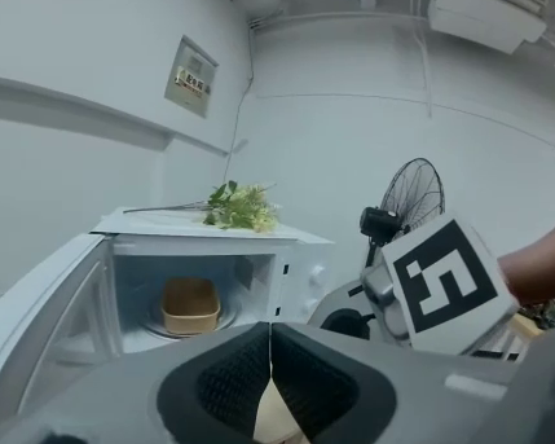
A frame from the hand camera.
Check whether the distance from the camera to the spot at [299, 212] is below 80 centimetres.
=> No.
